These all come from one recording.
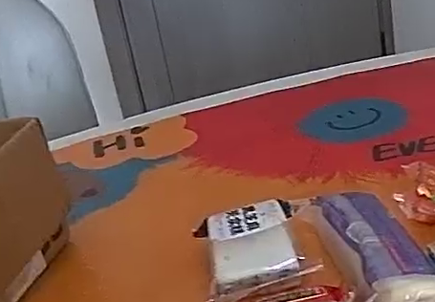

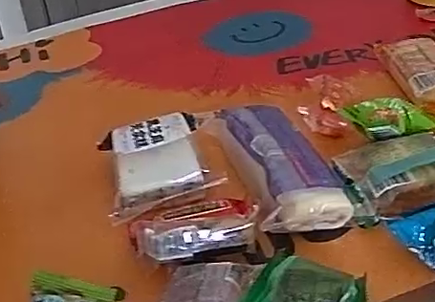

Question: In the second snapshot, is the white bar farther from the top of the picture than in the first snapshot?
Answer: no

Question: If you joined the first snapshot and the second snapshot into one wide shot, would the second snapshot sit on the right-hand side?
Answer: yes

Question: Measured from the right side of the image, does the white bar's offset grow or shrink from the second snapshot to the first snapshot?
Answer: shrink

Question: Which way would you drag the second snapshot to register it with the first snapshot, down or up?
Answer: down

